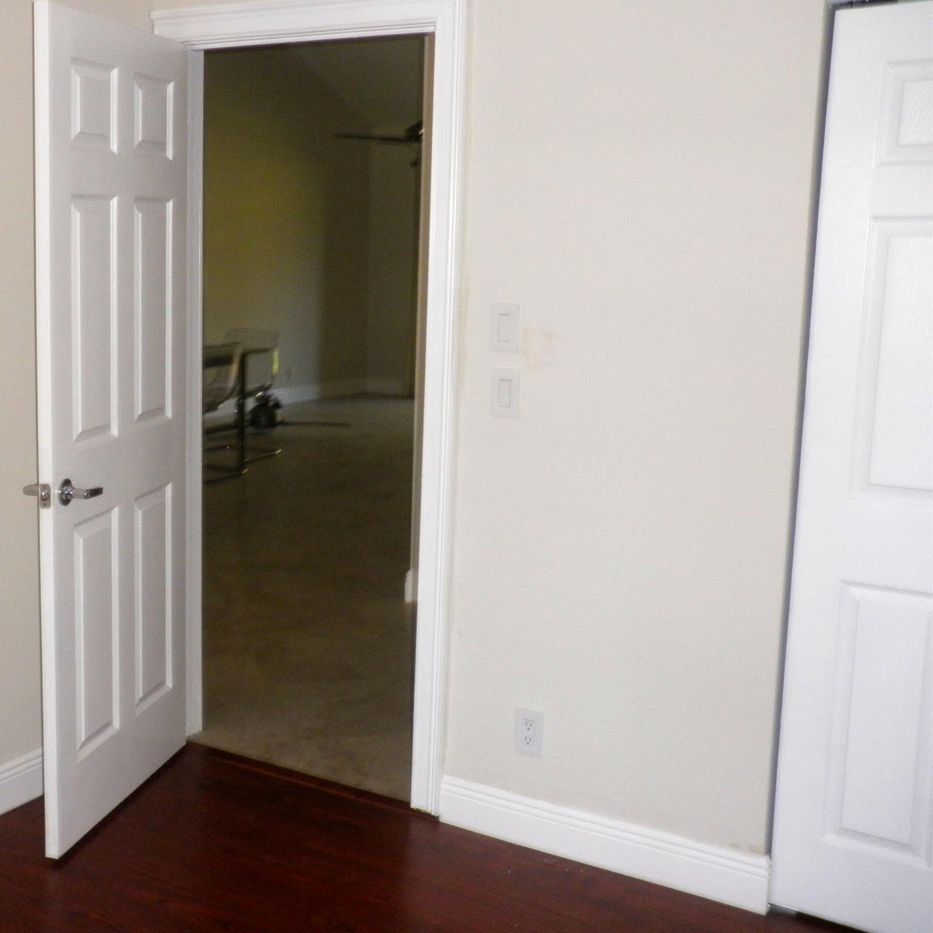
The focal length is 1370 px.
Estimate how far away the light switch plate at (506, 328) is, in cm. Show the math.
Endpoints: (506, 303), (504, 352)
Actual size ≈ 12.1 cm
Apparent size = √((506 − 504)² + (352 − 303)²) = 49 px
Depth = focal length × actual size / apparent size = 1370 × 12.1 / 49 = 338.3 cm
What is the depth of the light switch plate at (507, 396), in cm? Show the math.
Endpoints: (506, 369), (504, 417)
Actual size ≈ 11.9 cm
Apparent size = √((506 − 504)² + (417 − 369)²) = 48 px
Depth = focal length × actual size / apparent size = 1370 × 11.9 / 48 = 339.6 cm
